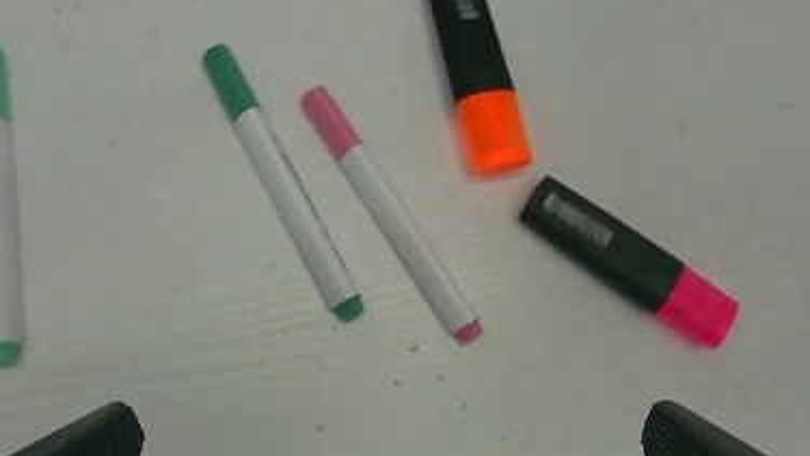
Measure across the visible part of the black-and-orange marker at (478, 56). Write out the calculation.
True size ≈ 2.6 cm
Endpoints: (444, 66), (503, 50)
Apparent size = √((503 − 444)² + (66 − 50)²) = 61 px
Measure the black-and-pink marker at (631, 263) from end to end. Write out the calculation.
True size ≈ 10.4 cm
Endpoints: (532, 197), (729, 329)
Apparent size = √((729 − 532)² + (329 − 197)²) = 237 px
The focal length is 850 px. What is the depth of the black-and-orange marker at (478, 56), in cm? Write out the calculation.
Depth = focal length × true size / apparent size = 850 × 2.6 / 61 = 36.2 cm
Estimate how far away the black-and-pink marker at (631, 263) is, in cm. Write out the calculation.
Depth = focal length × true size / apparent size = 850 × 10.4 / 237 = 37.3 cm
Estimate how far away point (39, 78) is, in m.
0.327
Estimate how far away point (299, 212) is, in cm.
33.6
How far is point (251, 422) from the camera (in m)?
0.325
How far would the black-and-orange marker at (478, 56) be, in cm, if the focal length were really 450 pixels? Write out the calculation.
Depth = focal length × true size / apparent size = 450 × 2.6 / 61 = 19.2 cm
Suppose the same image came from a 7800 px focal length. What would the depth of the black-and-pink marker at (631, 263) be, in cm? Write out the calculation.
Depth = focal length × true size / apparent size = 7800 × 10.4 / 237 = 342.3 cm
